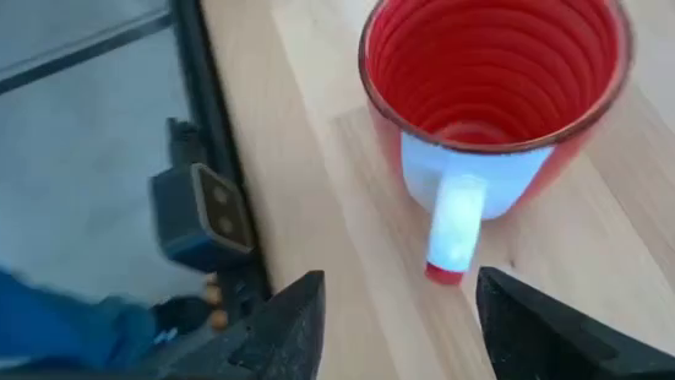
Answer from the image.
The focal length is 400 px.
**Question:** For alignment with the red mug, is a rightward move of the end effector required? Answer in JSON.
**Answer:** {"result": true}

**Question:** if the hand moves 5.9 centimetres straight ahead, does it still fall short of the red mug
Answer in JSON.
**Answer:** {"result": true}

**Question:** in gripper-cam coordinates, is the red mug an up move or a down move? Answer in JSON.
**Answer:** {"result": "up"}

